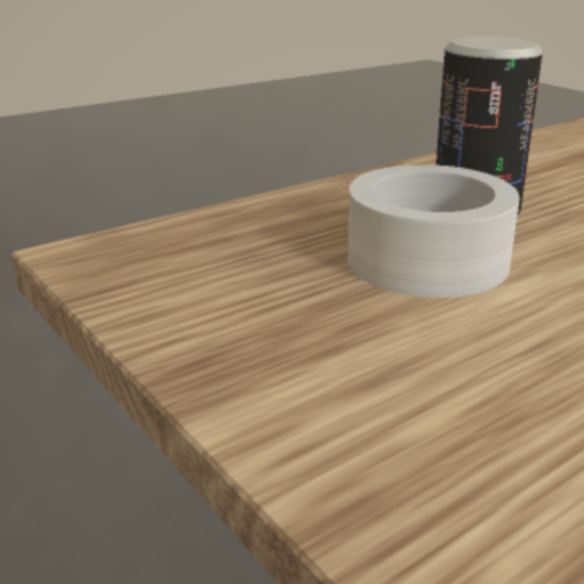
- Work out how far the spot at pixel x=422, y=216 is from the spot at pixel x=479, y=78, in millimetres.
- 127 millimetres
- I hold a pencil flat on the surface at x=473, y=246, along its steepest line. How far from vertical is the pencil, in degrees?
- 0 deg
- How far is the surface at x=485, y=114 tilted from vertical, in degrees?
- 0 deg
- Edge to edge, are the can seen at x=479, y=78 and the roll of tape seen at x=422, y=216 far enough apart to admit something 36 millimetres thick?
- no
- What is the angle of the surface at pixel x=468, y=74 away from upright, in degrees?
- 0 deg
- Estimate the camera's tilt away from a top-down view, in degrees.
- 63 deg
